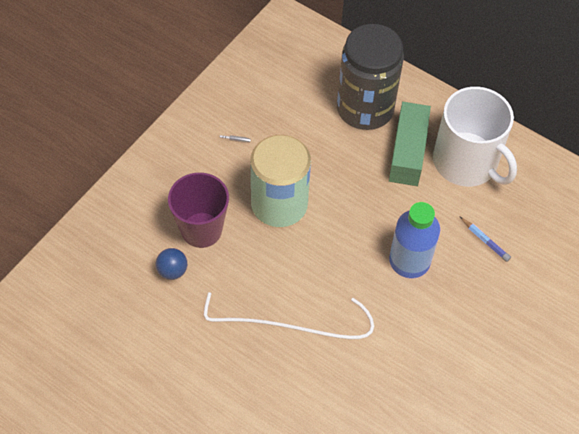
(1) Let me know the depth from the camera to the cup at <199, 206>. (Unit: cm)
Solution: 135
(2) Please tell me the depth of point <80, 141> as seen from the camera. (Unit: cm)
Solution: 240
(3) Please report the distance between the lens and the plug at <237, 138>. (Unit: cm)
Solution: 142
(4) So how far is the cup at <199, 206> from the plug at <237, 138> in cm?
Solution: 12
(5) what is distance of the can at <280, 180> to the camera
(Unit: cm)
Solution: 126
